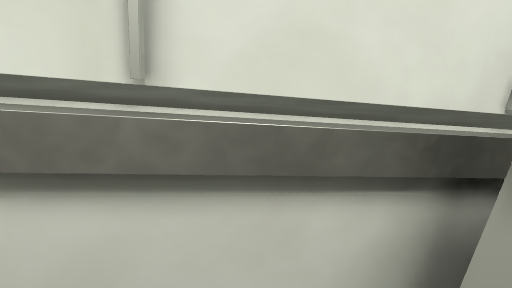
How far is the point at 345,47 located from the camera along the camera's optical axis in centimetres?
80.6

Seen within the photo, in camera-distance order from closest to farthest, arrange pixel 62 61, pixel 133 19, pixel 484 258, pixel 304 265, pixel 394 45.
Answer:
pixel 484 258 < pixel 304 265 < pixel 133 19 < pixel 62 61 < pixel 394 45

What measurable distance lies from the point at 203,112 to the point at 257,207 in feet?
1.319

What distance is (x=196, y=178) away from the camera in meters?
0.466

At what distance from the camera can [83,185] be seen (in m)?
0.430

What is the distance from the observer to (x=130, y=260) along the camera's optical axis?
49.0 cm

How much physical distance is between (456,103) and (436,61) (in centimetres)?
18.8

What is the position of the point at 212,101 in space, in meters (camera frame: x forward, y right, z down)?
(0.924, -0.152, -0.149)

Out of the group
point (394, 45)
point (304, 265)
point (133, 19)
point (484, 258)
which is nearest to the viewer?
point (484, 258)

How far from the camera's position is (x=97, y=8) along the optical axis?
65.1 centimetres

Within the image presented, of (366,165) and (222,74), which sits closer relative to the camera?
(366,165)

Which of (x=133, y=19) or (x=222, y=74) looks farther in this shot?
(x=222, y=74)

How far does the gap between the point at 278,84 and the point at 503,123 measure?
115.5 cm

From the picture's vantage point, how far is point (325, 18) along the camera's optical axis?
0.767 metres

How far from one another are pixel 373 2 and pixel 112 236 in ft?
2.929

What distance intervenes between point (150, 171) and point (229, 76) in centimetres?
43.8

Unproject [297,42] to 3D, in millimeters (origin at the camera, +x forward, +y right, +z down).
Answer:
(772, 121, -296)

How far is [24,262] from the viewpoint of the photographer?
0.451m

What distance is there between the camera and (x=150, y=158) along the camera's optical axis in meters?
0.398

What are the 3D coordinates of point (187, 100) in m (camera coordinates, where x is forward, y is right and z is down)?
(0.906, -0.235, -0.149)

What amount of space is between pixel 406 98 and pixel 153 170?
858mm

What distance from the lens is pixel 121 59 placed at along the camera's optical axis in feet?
2.281

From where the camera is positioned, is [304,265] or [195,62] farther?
[195,62]
